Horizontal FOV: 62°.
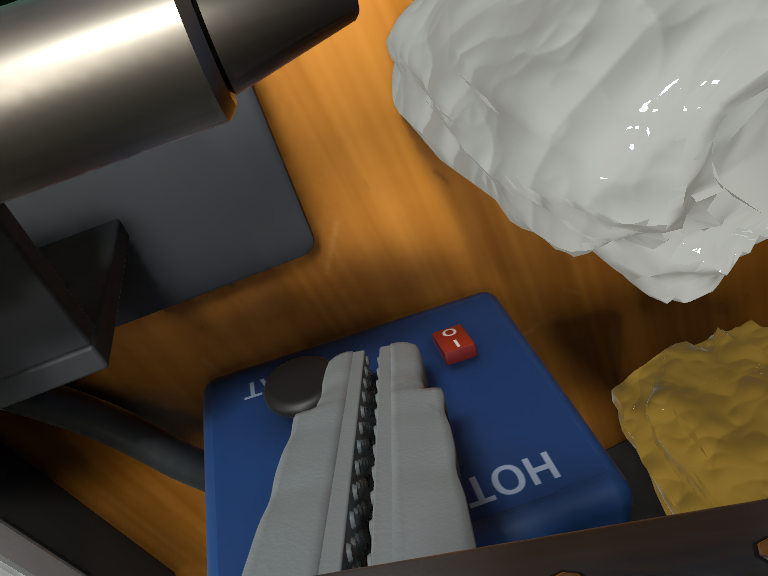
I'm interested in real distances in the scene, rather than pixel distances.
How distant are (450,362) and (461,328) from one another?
0.01 m

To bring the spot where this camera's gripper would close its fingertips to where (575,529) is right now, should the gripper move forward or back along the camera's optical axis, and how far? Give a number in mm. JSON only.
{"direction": "back", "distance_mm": 21}

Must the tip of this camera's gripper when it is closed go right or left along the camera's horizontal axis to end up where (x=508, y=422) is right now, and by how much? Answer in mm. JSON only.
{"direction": "right", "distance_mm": 38}

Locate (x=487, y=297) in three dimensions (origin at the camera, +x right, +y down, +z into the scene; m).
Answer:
(0.038, 0.004, 0.233)

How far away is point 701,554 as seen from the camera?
0.208 ft

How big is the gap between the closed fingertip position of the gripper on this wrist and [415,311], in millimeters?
61

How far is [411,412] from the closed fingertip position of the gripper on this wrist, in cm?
5.1

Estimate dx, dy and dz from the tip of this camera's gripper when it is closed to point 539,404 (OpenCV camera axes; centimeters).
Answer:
(4.7, 0.6, 0.5)

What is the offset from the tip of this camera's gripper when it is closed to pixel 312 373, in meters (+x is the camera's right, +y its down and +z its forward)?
(-0.021, -0.002, 0.014)

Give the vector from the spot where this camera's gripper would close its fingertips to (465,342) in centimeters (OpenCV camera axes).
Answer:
(2.8, -1.1, 2.4)

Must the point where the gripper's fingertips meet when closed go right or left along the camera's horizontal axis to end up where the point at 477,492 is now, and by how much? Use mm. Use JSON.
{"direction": "right", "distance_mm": 26}

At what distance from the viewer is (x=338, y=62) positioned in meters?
0.18

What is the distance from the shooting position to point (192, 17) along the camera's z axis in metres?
0.07

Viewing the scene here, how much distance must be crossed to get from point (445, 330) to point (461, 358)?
0.01 meters

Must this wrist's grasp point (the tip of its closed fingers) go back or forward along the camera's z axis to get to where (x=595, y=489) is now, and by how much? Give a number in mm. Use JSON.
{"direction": "back", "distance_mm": 20}

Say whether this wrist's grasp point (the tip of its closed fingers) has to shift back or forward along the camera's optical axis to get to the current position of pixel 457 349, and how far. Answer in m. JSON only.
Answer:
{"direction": "forward", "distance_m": 0.021}

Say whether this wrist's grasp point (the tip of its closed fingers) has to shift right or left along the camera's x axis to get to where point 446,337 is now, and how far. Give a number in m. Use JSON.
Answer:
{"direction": "right", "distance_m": 0.022}

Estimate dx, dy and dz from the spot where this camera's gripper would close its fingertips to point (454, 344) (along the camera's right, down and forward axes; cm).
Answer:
(2.4, -1.0, 2.4)

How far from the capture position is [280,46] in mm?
82
